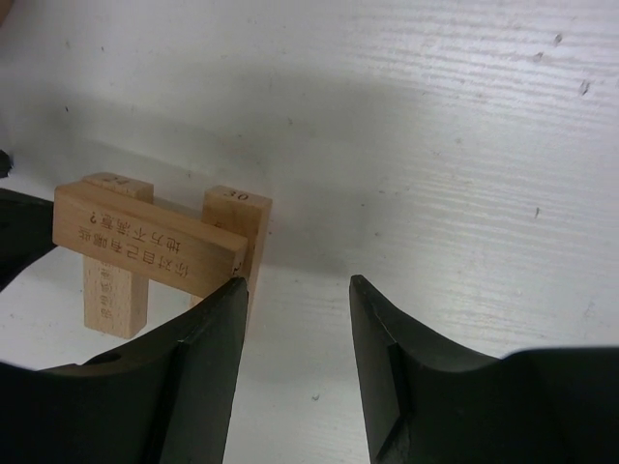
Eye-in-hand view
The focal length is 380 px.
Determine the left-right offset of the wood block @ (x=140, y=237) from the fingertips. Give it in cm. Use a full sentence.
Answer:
With respect to the gripper tips, the lateral displacement of the wood block @ (x=140, y=237) is 5.8 centimeters left.
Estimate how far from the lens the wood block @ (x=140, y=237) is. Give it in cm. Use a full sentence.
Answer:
The wood block @ (x=140, y=237) has a depth from the camera of 14.2 centimeters.
